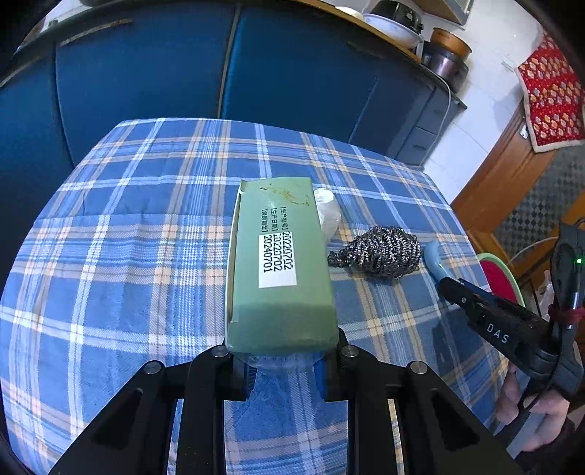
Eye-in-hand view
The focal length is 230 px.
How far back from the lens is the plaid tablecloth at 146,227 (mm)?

From the viewpoint of this photo, the plaid tablecloth at 146,227 is 156 millimetres away.

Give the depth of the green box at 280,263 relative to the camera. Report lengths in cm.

From where the picture was taken, the green box at 280,263 is about 8.5 centimetres away.

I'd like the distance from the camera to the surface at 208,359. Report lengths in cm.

From where the picture was taken, the surface at 208,359 is about 7.5 centimetres away.

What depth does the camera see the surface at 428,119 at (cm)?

In camera coordinates, the surface at 428,119 has a depth of 78.8 centimetres.

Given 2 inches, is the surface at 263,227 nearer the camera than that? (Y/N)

N

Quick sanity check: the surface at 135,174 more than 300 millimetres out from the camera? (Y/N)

N

